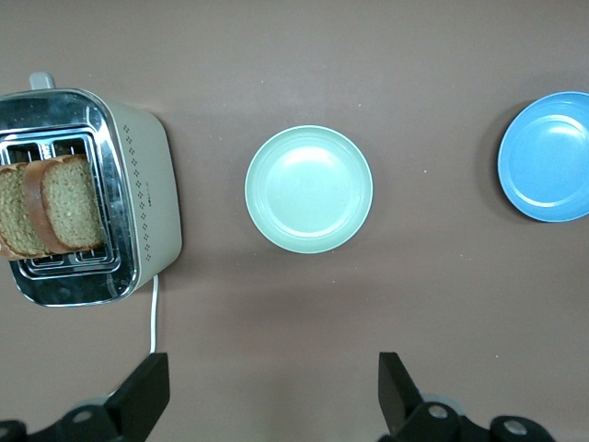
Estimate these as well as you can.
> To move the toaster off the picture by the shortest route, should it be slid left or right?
left
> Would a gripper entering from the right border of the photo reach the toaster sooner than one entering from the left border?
no
